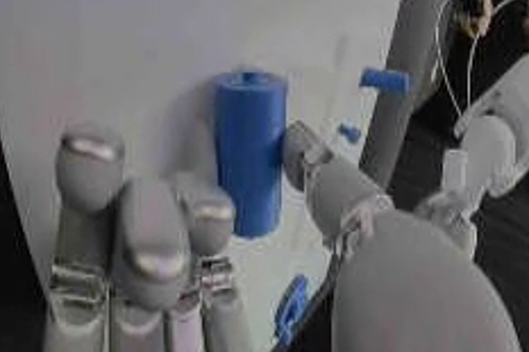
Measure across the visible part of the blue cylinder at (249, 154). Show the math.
True size ≈ 3.1 cm
Endpoints: (216, 154), (280, 154)
Apparent size = 280 - 216 = 64 px
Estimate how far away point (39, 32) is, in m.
0.075
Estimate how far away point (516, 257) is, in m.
1.439
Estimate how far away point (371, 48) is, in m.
0.281
